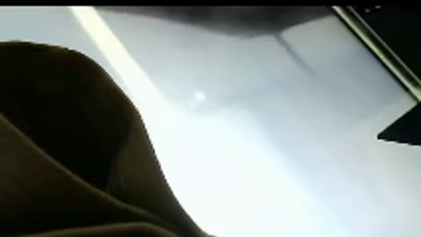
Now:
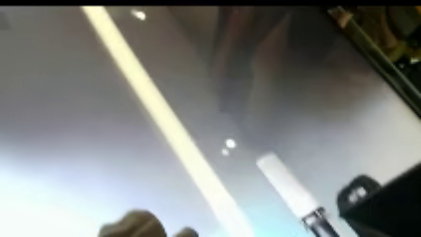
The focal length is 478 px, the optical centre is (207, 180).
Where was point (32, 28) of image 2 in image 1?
out of view
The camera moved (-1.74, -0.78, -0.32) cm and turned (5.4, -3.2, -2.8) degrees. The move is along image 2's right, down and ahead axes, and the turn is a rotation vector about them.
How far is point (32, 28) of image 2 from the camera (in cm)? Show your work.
Same point in image 1: out of view, so can't triangulate
Depth ≈ 50.1 cm
